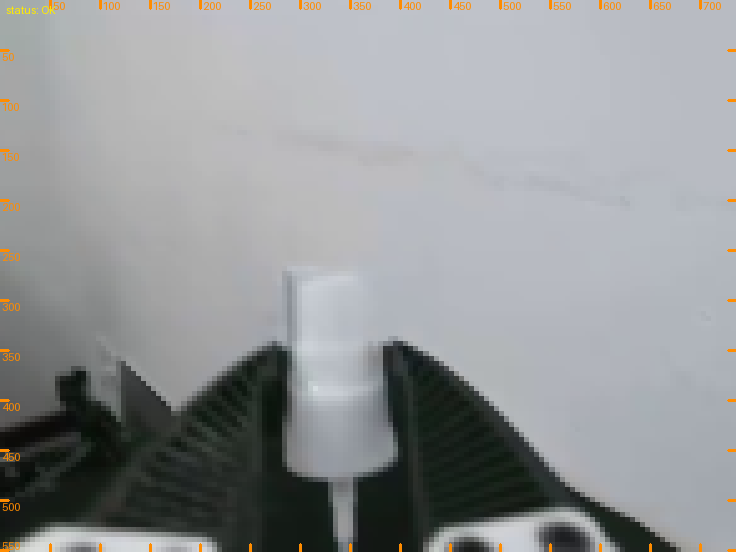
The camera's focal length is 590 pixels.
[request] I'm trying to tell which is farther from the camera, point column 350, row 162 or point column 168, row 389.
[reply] point column 168, row 389
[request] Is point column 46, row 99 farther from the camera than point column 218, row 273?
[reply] yes
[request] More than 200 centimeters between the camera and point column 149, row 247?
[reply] no
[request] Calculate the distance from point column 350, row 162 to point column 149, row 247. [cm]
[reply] 58.9 centimeters
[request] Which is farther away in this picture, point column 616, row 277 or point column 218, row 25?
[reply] point column 218, row 25
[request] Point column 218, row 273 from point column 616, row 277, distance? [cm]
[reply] 61.1 centimeters
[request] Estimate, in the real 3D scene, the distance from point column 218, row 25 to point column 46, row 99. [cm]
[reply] 81.8 centimeters
